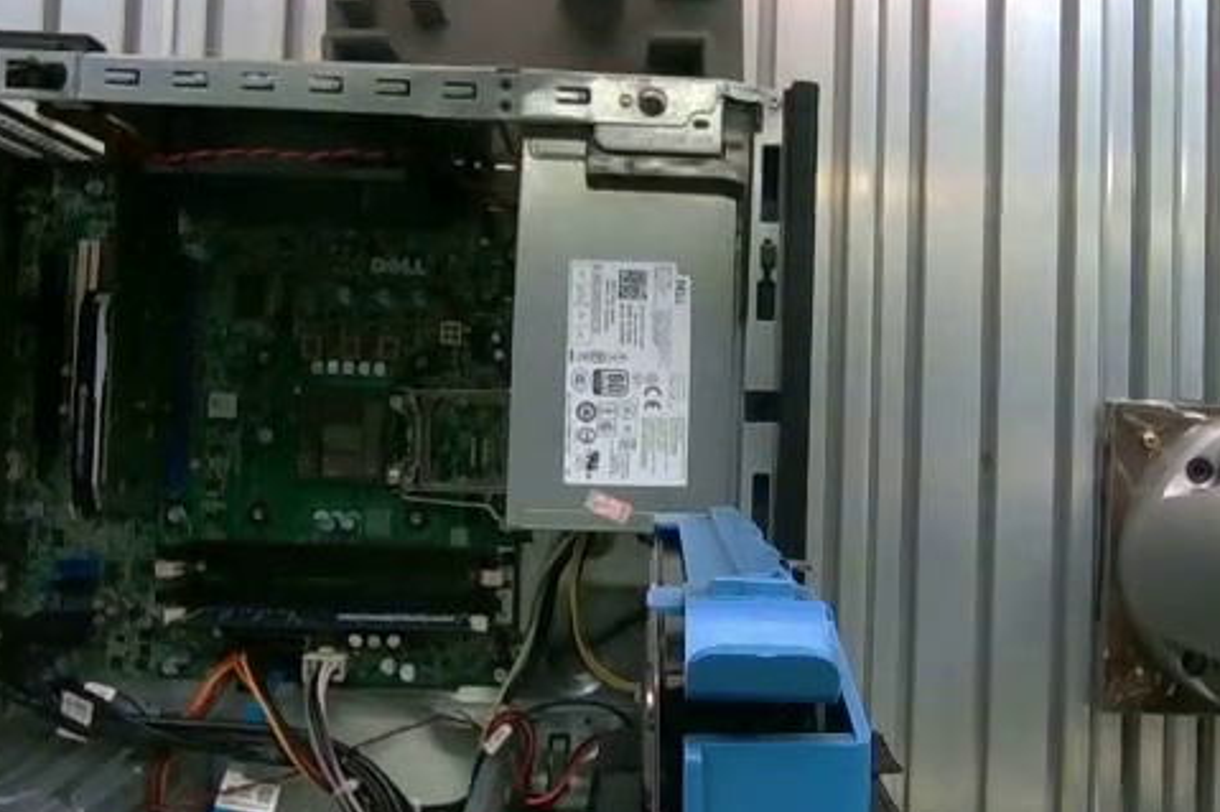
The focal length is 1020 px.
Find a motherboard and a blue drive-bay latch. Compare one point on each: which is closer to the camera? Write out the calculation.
Motherboard: pixel (258, 388), depth ~ 48.2 cm
Blue drive-bay latch: pixel (780, 803), depth ~ 11.3 cm
Comparison: 11.3 < 48.2
Answer: blue drive-bay latch
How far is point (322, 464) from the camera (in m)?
0.482
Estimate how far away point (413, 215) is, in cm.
43.4
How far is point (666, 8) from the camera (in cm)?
50.9
